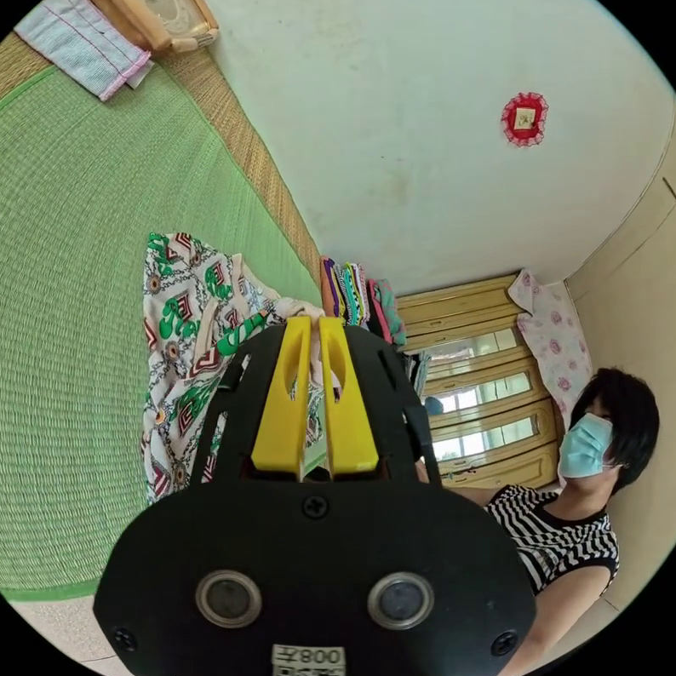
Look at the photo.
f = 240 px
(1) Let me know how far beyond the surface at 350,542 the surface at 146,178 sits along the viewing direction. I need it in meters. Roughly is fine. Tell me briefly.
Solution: Something like 0.19 m.
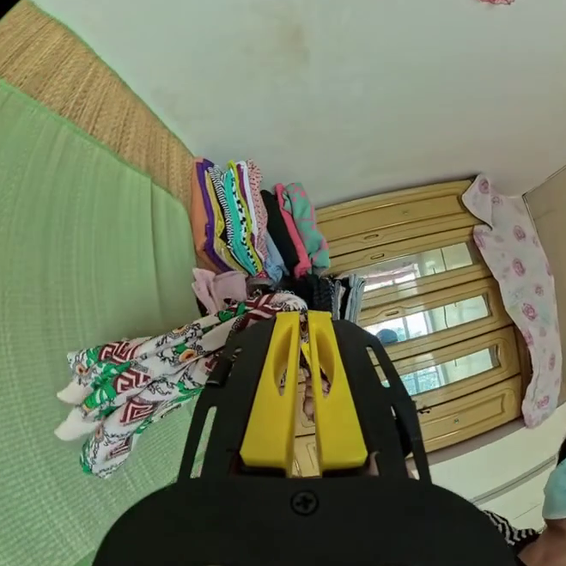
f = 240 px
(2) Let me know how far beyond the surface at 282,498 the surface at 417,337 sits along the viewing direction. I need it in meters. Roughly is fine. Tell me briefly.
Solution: Something like 1.35 m.
